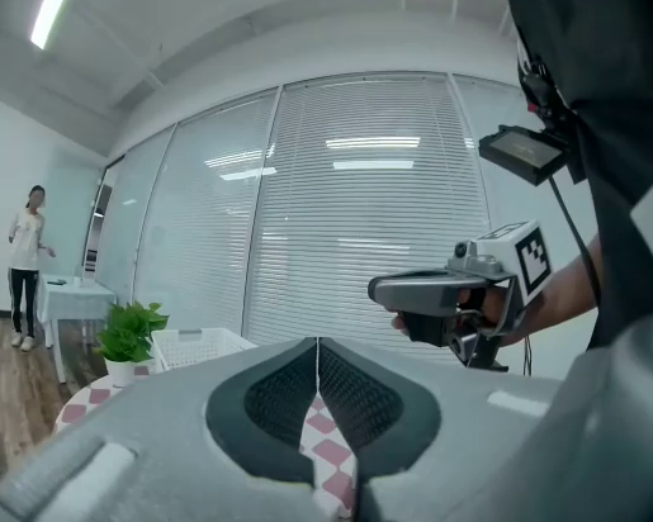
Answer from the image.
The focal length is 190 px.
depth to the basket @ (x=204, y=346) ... 22.1 inches
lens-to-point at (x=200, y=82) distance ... 50.5 inches
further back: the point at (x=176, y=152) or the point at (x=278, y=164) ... The point at (x=176, y=152)
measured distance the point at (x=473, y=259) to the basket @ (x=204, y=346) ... 29.4 inches
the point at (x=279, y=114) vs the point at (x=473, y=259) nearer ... The point at (x=473, y=259)
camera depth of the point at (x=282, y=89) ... 39.1 inches
